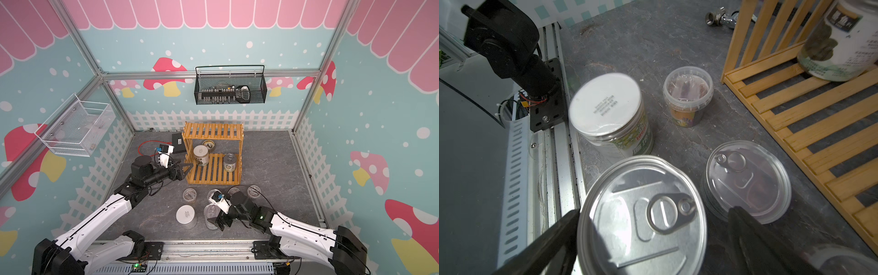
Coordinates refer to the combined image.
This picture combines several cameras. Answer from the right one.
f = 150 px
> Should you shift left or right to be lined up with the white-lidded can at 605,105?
Left, no doubt.
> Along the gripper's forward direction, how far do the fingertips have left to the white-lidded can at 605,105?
Approximately 10 centimeters.
